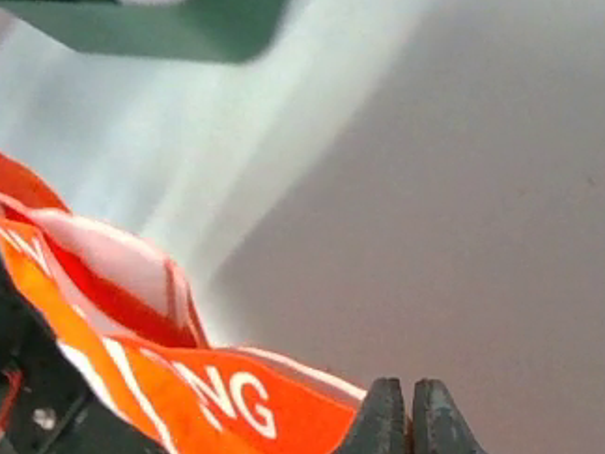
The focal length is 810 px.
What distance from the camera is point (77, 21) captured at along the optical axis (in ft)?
2.03

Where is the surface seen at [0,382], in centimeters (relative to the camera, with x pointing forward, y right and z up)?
(59.8, -21.2, -11.2)

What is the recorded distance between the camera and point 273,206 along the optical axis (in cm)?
52.8

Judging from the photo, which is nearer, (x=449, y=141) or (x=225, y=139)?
(x=449, y=141)

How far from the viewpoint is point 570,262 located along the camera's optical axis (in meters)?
0.40

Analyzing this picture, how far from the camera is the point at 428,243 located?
0.45 metres

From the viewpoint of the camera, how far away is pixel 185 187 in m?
0.58

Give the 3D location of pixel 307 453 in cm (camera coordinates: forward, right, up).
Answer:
(18.7, 0.1, -5.3)

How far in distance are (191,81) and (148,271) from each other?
1.159ft

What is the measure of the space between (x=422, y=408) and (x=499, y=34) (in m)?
0.40

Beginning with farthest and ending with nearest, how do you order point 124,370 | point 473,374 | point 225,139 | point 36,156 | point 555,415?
point 36,156 > point 225,139 > point 473,374 > point 555,415 > point 124,370

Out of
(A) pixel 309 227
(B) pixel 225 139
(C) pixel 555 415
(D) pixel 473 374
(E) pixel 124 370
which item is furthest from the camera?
(B) pixel 225 139

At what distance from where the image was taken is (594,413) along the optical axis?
1.200 feet

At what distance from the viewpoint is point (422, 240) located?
456 millimetres

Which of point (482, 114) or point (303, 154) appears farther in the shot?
point (303, 154)

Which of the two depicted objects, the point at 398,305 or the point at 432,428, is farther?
the point at 398,305

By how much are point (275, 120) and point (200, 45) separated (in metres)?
0.08

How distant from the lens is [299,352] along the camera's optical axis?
1.565ft

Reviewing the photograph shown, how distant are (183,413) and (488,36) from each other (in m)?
0.34

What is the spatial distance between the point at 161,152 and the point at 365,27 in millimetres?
175

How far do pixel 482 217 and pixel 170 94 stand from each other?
0.28 meters

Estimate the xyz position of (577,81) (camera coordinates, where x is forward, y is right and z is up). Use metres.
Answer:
(0.435, 0.152, 0.080)

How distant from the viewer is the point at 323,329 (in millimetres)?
472
